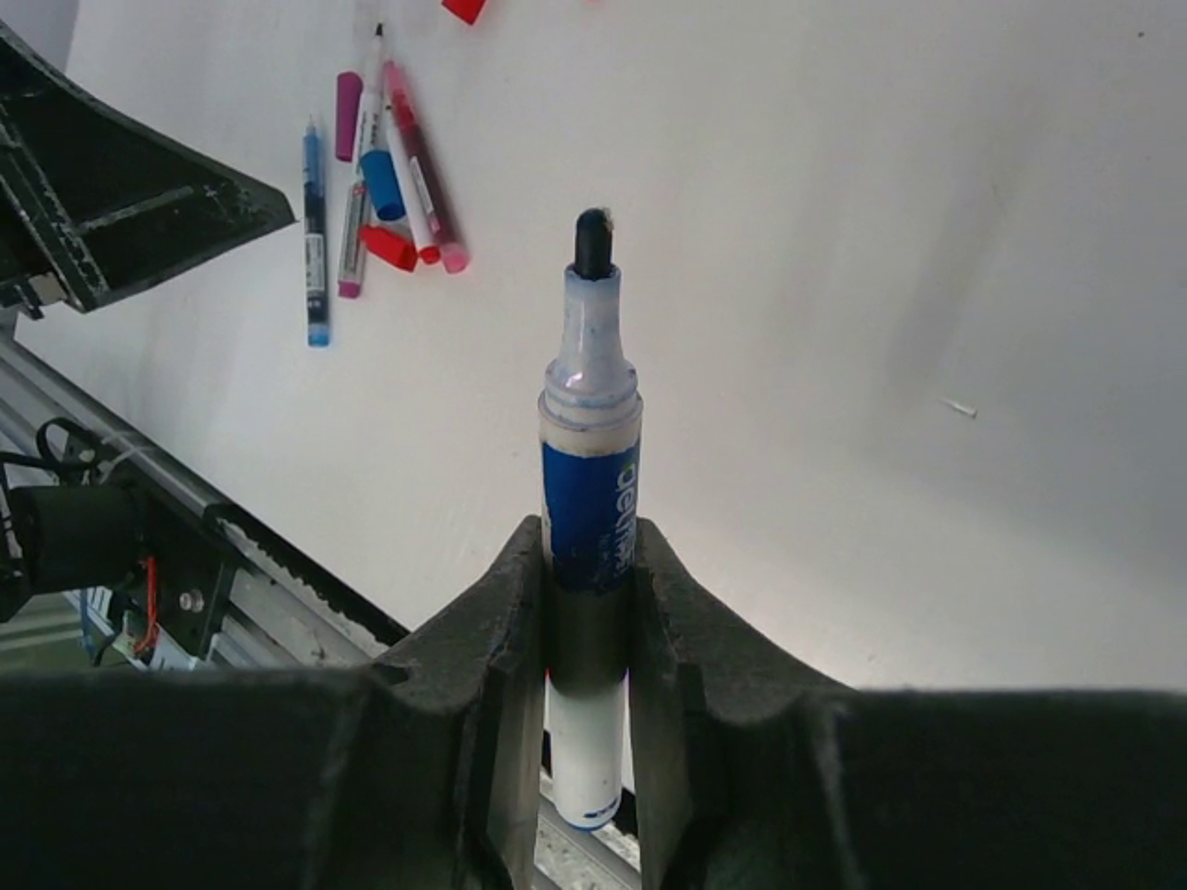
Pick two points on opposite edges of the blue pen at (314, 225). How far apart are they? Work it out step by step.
Physical size ≈ 12.1 cm
Edges: (311, 121), (319, 345)
Apparent size = √((319 - 311)² + (345 - 121)²) = 224 px
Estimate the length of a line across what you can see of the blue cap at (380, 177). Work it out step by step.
Physical size ≈ 3.5 cm
Edges: (373, 150), (391, 218)
Apparent size = √((391 - 373)² + (218 - 150)²) = 70 px
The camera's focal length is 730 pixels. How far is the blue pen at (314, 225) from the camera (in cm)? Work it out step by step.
Distance = focal length × physical size / apparent size = 730 × 12.1 / 224 = 39.4 cm
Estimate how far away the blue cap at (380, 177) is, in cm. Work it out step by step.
Distance = focal length × physical size / apparent size = 730 × 3.5 / 70 = 36.5 cm
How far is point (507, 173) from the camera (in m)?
0.32
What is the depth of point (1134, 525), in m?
0.20
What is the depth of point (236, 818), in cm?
3.0
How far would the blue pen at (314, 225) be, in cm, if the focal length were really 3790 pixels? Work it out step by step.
Distance = focal length × physical size / apparent size = 3790 × 12.1 / 224 = 204.7 cm
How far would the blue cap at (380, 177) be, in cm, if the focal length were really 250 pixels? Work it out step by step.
Distance = focal length × physical size / apparent size = 250 × 3.5 / 70 = 12.5 cm
